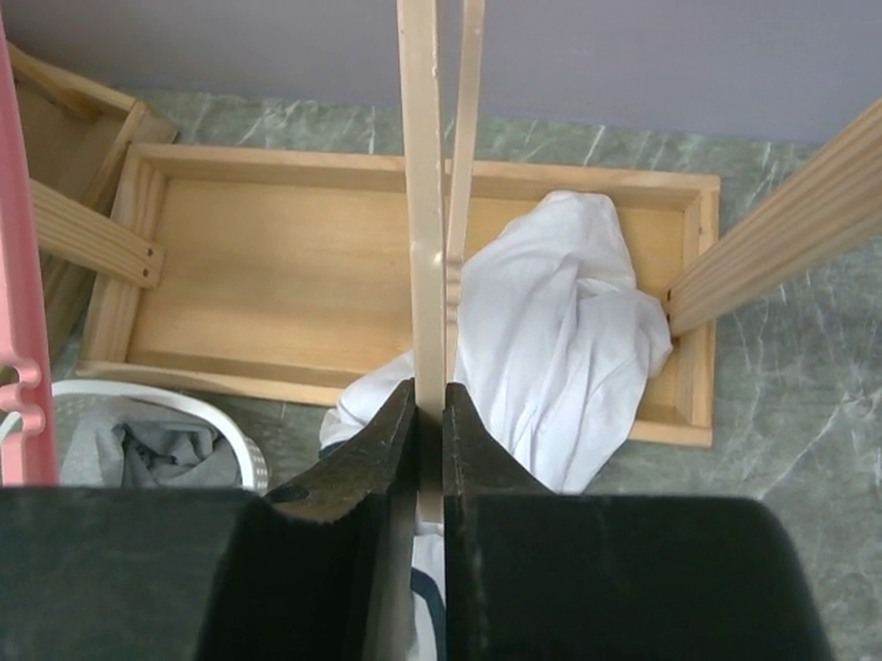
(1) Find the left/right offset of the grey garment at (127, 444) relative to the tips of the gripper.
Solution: Left: 26.6 centimeters
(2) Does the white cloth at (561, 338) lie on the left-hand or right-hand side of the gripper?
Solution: Right
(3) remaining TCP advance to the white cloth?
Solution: 20.3 centimeters
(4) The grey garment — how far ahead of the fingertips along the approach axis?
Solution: 12.9 centimeters
